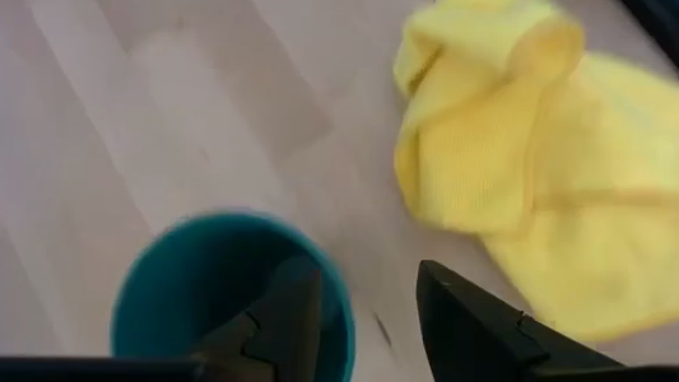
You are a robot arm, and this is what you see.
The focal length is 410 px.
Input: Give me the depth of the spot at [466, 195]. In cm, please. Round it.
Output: 23 cm
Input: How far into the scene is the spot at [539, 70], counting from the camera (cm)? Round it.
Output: 21 cm
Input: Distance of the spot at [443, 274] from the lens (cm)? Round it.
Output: 9 cm
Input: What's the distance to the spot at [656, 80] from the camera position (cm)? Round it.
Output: 23 cm
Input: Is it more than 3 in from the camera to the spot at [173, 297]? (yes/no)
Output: yes
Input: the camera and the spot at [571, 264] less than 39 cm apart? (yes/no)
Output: yes
